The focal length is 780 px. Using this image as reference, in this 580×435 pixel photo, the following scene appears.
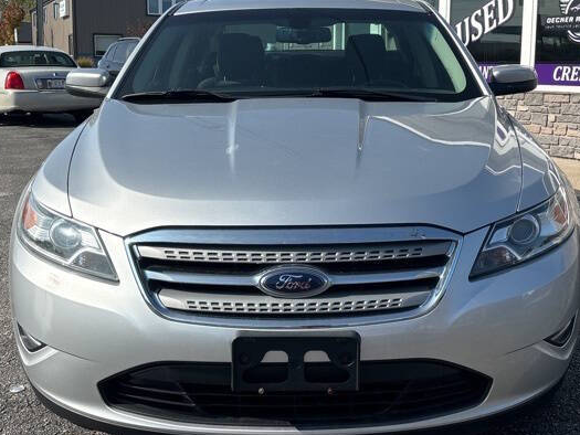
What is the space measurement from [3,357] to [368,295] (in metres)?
2.05

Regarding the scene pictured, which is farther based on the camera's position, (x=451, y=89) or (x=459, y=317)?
(x=451, y=89)

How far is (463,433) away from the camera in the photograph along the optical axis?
225cm

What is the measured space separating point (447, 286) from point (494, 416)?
0.43 metres

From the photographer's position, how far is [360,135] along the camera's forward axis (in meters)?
2.74

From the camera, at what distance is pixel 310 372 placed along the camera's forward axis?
6.93 feet

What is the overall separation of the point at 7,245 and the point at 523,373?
13.9 feet

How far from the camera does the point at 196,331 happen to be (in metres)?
2.13

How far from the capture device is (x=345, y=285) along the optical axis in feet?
7.11

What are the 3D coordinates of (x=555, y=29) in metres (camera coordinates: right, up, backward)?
(3.31, 2.35, -9.56)

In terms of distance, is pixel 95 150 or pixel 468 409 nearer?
pixel 468 409

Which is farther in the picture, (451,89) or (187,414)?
(451,89)

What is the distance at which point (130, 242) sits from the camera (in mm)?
2264

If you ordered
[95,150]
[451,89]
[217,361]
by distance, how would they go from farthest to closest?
[451,89], [95,150], [217,361]

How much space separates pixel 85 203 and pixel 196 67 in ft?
4.93

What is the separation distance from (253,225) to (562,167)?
24.5 ft

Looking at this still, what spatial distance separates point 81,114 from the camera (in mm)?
16377

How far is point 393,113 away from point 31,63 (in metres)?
13.3

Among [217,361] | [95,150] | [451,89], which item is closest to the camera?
[217,361]

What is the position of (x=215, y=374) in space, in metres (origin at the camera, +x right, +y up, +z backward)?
(-0.20, -0.43, -2.14)

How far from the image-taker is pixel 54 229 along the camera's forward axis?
2.44m

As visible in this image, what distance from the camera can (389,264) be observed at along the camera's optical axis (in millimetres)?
2201

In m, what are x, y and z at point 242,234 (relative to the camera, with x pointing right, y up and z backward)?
(-0.13, -0.05, -2.18)
